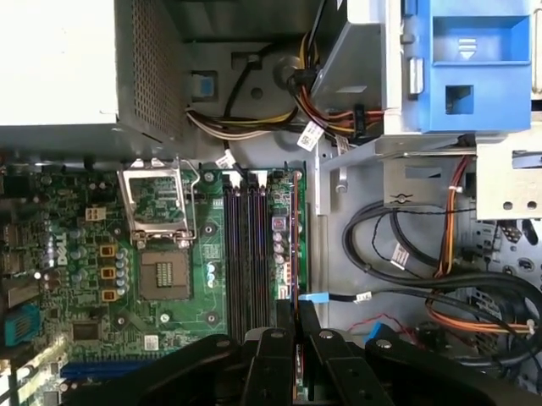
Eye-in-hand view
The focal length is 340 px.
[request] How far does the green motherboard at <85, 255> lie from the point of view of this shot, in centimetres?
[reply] Roughly 27.3 cm.
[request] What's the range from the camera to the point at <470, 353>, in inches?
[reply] Its depth is about 11.1 in.
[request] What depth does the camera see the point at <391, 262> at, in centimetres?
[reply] 29.2 cm from the camera.
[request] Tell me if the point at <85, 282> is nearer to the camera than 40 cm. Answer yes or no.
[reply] yes
